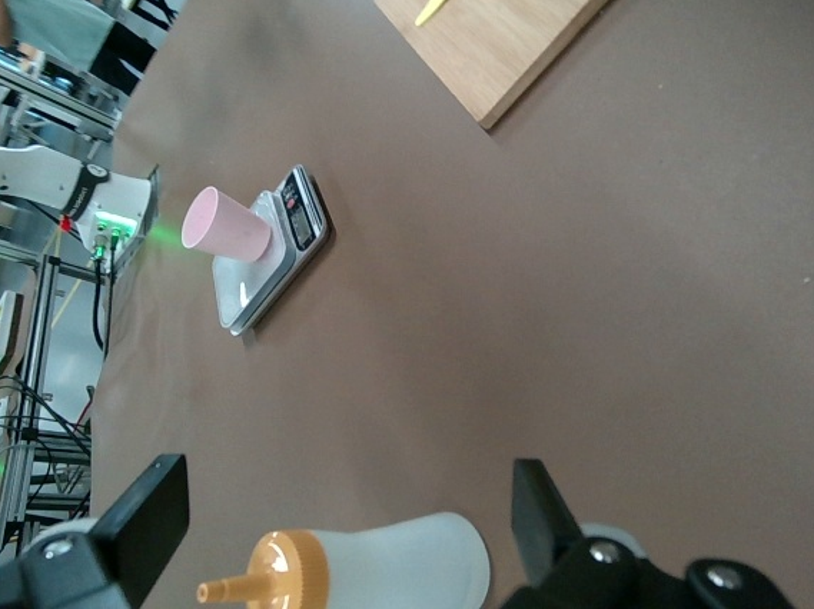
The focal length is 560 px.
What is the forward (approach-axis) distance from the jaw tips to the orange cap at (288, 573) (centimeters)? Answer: roughly 11.7cm
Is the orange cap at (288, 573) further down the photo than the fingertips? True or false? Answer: true
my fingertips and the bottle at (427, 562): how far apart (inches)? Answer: roughly 9.4in
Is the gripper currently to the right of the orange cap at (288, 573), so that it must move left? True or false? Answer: true
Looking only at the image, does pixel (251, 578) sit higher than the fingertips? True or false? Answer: false
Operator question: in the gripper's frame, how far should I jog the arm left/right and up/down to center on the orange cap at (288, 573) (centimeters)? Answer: left by 4.3cm, down by 11.7cm
